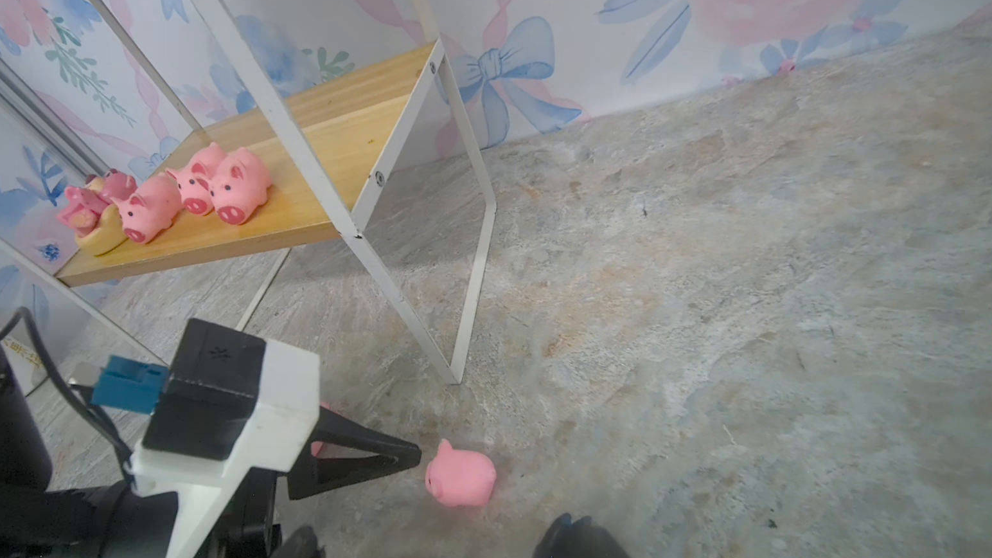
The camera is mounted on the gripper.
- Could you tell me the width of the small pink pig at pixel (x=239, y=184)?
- Roughly 1.5 inches.
